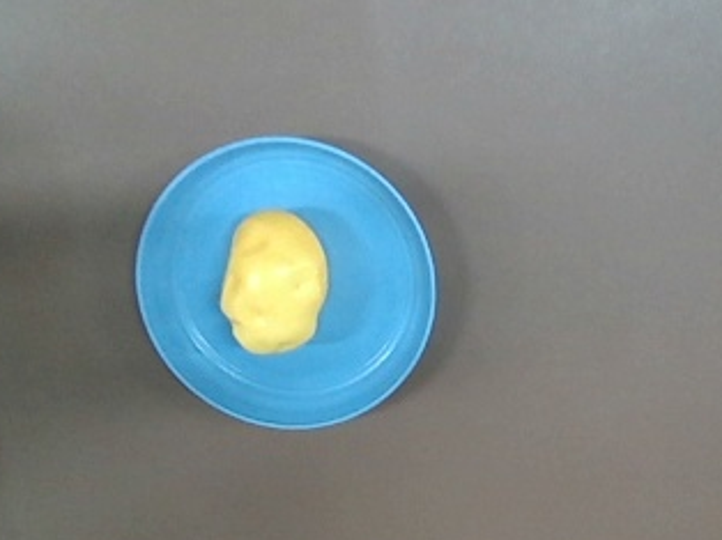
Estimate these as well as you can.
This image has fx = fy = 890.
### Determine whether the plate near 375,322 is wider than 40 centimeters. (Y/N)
N

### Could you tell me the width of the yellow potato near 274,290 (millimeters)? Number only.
64

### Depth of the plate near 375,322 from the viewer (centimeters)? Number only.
60.8

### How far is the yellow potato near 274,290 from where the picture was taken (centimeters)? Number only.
55.0

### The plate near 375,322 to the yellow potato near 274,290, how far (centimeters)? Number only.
8.2

